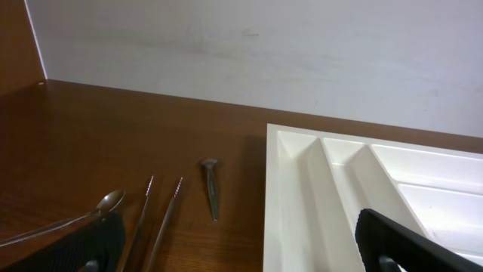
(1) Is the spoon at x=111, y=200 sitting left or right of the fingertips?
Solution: Left.
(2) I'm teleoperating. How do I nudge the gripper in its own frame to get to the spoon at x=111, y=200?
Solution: Left by 16.5 centimeters, down by 13.5 centimeters and forward by 16.9 centimeters.
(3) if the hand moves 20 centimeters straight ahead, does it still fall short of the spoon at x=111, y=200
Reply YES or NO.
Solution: NO.
